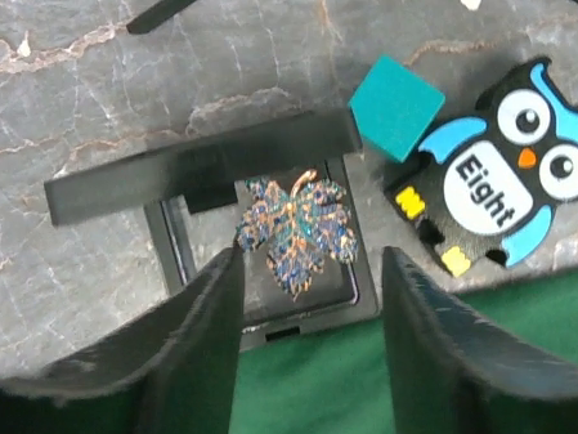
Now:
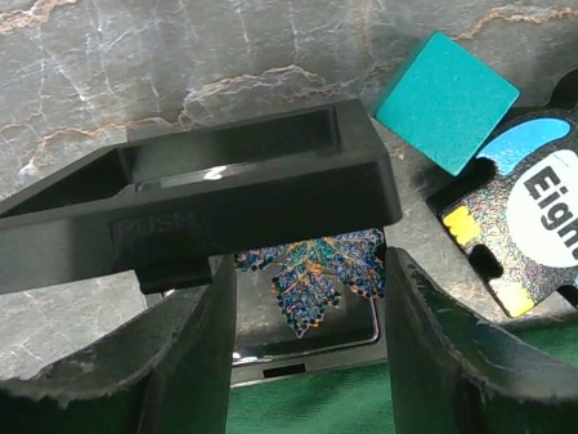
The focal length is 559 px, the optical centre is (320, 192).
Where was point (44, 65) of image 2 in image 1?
[78, 90]
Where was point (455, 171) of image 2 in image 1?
[401, 159]
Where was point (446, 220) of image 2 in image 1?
[398, 199]
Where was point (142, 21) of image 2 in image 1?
[157, 55]
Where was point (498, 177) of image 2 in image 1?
[436, 163]
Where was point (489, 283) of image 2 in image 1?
[435, 248]
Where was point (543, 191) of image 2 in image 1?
[470, 173]
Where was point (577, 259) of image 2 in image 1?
[500, 227]
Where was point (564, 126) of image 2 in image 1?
[482, 123]
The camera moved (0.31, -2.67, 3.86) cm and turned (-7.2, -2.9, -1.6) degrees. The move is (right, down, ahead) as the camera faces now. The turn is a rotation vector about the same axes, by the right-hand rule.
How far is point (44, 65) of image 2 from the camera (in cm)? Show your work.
In image 1: (78, 90)
Lens distortion: small
Without the rotation = (78, 90) rotated by (7.2, 2.9, 1.6) degrees = (108, 12)
Shift in x = 108 - 44 = 64 px
Pixels from centre = 108 - 320 = -212 px
Depth = (focal length * move right - pixels from centre * move ahead) / shift = (559 * 0.31 - (-212) * 3.86) / 64 = (173.29 - (-818.32)) / 64 = 991.61 / 64 = 15.5 cm
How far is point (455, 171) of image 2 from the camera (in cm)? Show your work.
In image 1: (401, 159)
Lens distortion: small
Without the rotation = (401, 159) rotated by (7.2, 2.9, 1.6) degrees = (434, 90)
Shift in y = 90 - 171 = -81 px
Pixels from centre = 90 - 192 = -102 px
Depth = (focal length * move down - pixels from centre * move ahead) / shift = (559 * (-2.67) - (-102) * 3.86) / (-81) = (-1492.53 - (-393.72)) / (-81) = -1098.81 / (-81) = 13.6 cm
